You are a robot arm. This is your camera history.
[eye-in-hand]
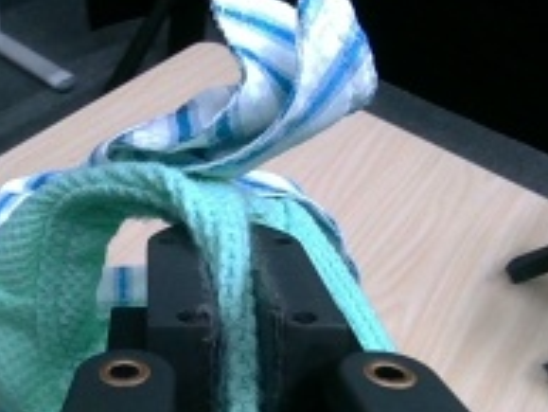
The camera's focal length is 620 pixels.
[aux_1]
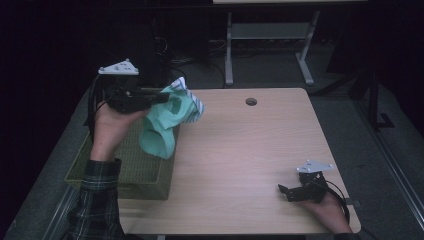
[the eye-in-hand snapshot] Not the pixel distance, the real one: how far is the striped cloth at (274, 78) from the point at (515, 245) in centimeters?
That's roughly 51.1 centimeters.
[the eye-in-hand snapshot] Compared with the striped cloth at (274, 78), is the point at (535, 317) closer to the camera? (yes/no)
no
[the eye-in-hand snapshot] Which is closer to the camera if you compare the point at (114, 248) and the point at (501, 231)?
The point at (114, 248) is in front.
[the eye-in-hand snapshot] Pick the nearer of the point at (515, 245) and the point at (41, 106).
The point at (515, 245), I think.
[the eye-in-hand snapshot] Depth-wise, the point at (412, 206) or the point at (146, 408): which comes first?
Pretty sure it's the point at (146, 408).
